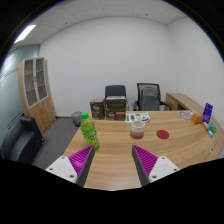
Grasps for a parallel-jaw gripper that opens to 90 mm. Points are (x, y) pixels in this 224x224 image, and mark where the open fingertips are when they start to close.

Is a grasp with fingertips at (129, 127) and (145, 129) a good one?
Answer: Yes

